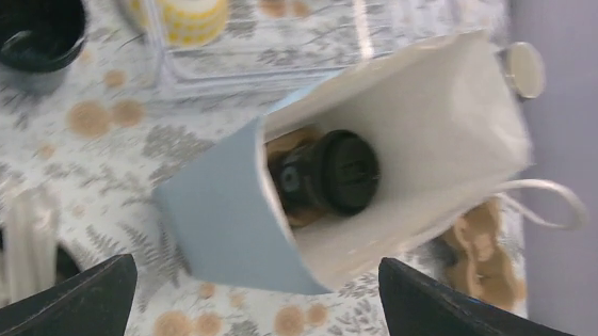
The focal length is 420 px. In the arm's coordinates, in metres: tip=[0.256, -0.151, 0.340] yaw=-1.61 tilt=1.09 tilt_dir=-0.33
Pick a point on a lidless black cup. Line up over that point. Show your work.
Lidless black cup: at (22, 10)
Spot straight below the gripper: (108, 272)
Error right in the image: about -0.094 m
Error up in the image: about 0.226 m
Image right, in the arm's axes = (cos(yaw), sin(yaw)) = (cos(-1.61), sin(-1.61)) = (-0.039, -0.999)
Image up, in the arm's axes = (-sin(yaw), cos(yaw)) = (0.999, -0.039)
Move = error right * image right + error up * image up = -0.094 * (-0.039, -0.999) + 0.226 * (0.999, -0.039) = (0.229, 0.085) m
New position = tip + move = (0.256, -0.151) + (0.229, 0.085) = (0.485, -0.066) m
Length of the move = sqrt(0.229^2 + 0.085^2) = 0.244 m
Lined up before moving (within 0.02 m)? 0.244 >= 0.02, so no
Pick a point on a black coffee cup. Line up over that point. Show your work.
Black coffee cup: at (329, 175)
Spot straight below the gripper: (108, 272)
Error right in the image: about 0.180 m
Error up in the image: about 0.094 m
Image right, in the arm's axes = (cos(yaw), sin(yaw)) = (cos(-1.61), sin(-1.61)) = (-0.039, -0.999)
Image up, in the arm's axes = (-sin(yaw), cos(yaw)) = (0.999, -0.039)
Move = error right * image right + error up * image up = 0.180 * (-0.039, -0.999) + 0.094 * (0.999, -0.039) = (0.087, -0.183) m
New position = tip + move = (0.256, -0.151) + (0.087, -0.183) = (0.343, -0.334) m
Length of the move = sqrt(0.087^2 + (-0.183)^2) = 0.203 m
Lined up before moving (within 0.02 m)? 0.203 >= 0.02, so no
